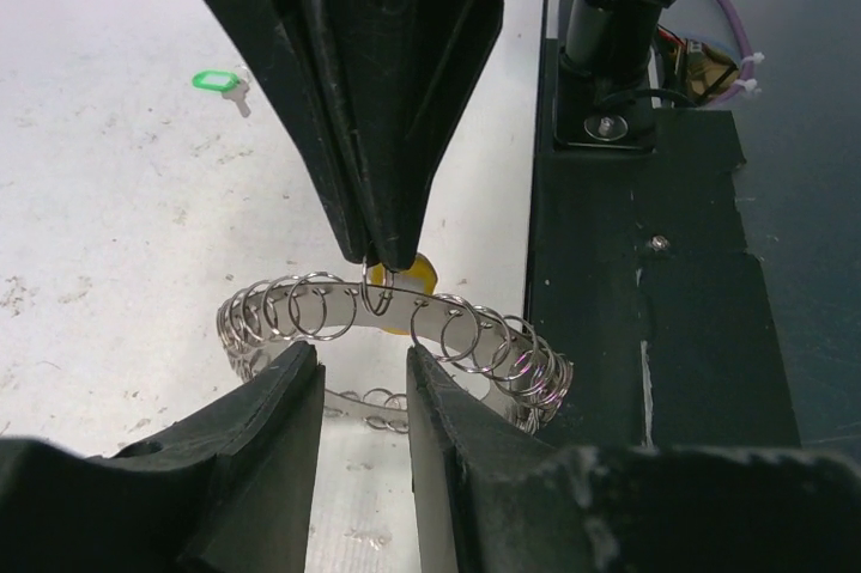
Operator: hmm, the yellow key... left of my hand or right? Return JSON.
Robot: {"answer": "right"}
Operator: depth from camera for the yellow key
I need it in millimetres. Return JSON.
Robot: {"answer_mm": 160}
